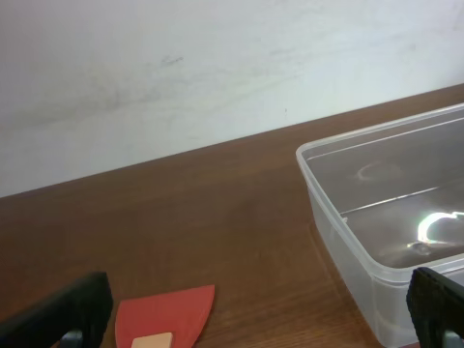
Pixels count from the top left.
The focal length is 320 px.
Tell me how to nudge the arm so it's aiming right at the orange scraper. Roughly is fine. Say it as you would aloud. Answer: Eighty-one millimetres to the left; one hundred seventy-one millimetres down.
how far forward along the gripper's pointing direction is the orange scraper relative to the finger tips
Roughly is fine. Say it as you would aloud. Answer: One hundred thirty-three millimetres.
